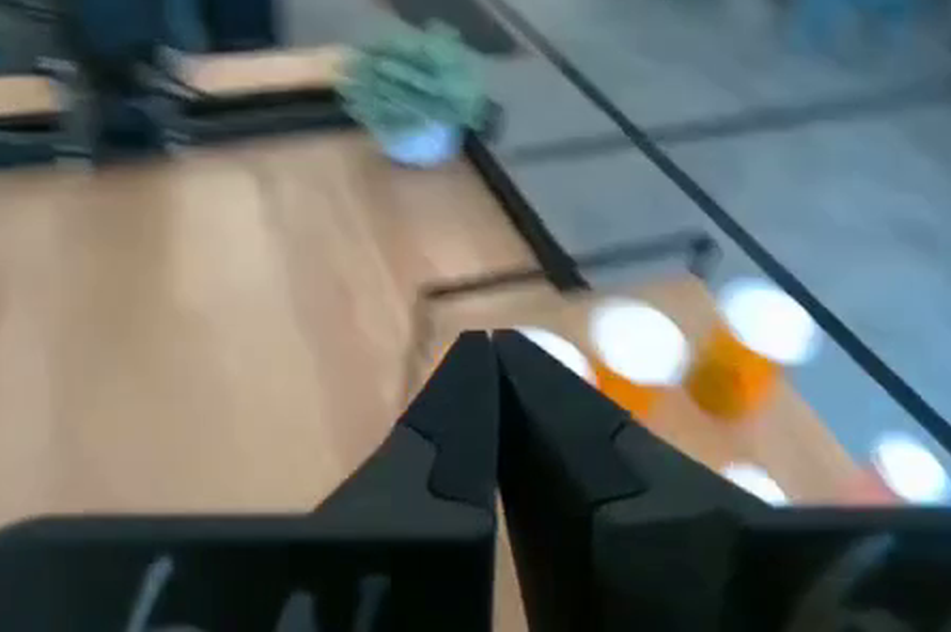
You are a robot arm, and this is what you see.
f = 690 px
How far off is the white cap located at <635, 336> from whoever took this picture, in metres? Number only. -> 0.340
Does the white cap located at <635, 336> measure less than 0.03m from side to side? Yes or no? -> No
